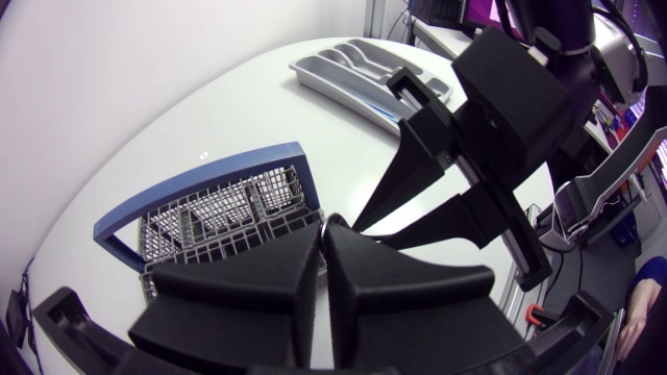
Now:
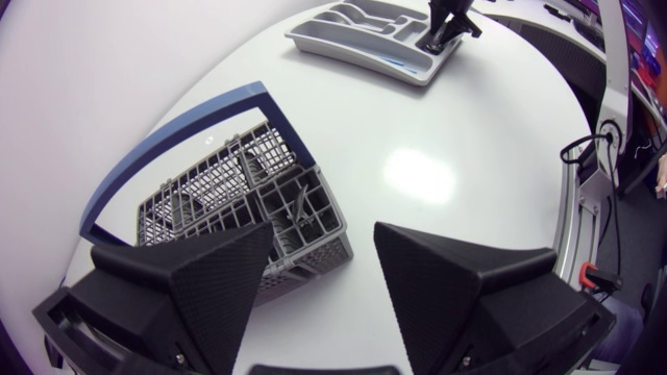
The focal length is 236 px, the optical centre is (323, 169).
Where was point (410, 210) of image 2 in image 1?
hidden
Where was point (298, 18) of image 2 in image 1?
[303, 49]
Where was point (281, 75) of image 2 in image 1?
[279, 105]
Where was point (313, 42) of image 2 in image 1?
[314, 79]
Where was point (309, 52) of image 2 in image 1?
[307, 86]
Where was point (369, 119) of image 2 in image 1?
[356, 164]
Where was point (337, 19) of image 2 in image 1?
[339, 58]
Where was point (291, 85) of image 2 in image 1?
[288, 118]
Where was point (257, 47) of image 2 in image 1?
[258, 69]
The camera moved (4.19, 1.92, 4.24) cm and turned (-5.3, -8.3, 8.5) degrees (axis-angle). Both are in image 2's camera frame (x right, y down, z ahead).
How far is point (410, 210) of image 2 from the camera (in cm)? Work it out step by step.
Same point in image 1: hidden, so can't triangulate
Depth: about 28.3 cm
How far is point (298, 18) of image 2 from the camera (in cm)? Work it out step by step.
Same point in image 1: (303, 49)
Lens distortion: too large to triangulate
Depth: about 67.8 cm
